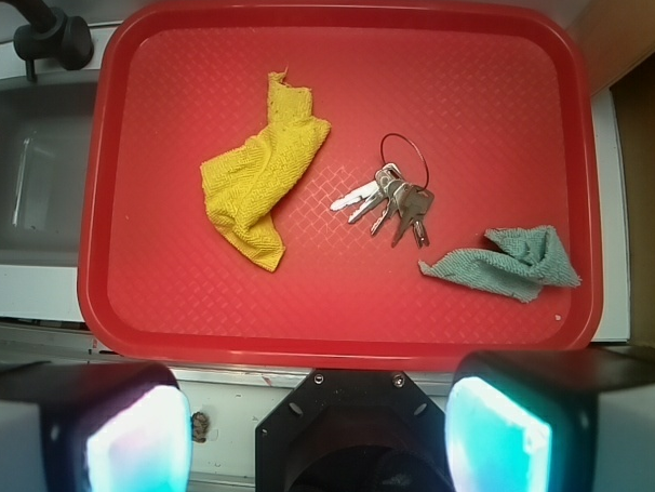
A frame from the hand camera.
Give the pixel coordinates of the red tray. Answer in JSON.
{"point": [334, 328]}

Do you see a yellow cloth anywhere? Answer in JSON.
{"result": true}

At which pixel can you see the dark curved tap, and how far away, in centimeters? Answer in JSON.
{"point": [42, 28], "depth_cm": 28.8}

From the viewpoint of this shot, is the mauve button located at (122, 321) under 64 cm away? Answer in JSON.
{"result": null}

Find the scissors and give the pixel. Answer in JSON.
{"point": null}

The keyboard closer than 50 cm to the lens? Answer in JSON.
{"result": null}

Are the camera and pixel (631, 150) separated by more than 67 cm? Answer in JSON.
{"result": false}

